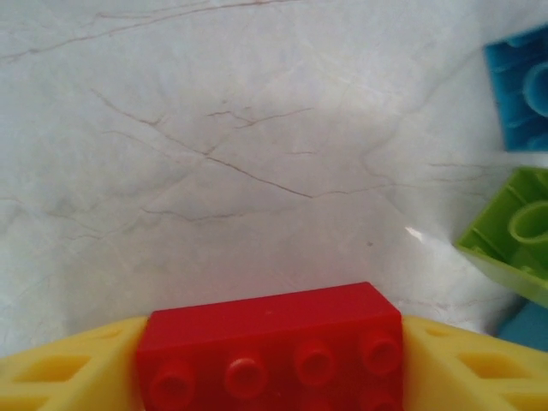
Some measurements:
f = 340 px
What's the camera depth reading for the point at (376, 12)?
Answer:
Close to 87 millimeters.
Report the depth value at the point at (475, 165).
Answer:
Looks like 98 millimeters.
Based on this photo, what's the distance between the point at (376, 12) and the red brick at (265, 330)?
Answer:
approx 84 millimeters
